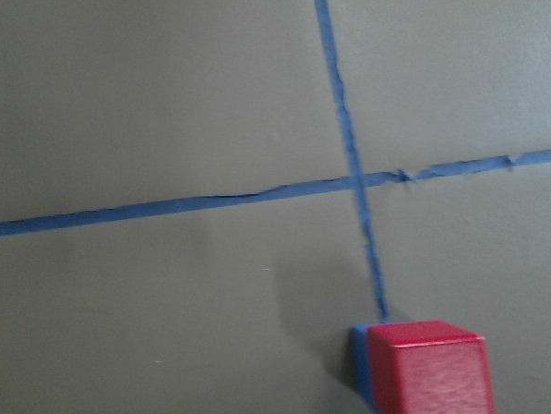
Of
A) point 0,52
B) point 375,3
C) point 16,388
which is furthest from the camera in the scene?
point 375,3

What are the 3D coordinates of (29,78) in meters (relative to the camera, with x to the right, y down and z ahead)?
(-0.185, -0.097, 0.322)

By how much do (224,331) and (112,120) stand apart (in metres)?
0.179

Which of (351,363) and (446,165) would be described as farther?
(446,165)

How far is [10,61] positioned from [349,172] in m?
0.271

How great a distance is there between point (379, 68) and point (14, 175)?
29.2cm

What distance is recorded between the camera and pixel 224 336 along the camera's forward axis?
0.316 m

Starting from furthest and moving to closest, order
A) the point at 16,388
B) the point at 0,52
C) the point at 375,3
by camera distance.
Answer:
the point at 375,3, the point at 0,52, the point at 16,388

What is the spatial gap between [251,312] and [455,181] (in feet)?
0.632

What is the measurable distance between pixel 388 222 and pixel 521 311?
12.8 centimetres

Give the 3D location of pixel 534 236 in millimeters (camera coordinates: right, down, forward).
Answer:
(211, 24, 348)

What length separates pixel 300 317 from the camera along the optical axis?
1.058 feet

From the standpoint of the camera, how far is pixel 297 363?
1.046 ft

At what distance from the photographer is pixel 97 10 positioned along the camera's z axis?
33.3cm

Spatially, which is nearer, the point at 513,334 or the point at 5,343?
the point at 5,343

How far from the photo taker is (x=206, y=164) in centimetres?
32.8

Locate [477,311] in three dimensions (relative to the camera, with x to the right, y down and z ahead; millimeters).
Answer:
(158, 82, 336)

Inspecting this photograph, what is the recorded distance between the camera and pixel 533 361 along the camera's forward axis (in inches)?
13.22

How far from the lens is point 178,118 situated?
330mm

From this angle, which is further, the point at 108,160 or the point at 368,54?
the point at 368,54

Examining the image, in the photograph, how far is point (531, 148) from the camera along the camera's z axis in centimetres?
35.6

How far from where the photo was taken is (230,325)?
1.040ft
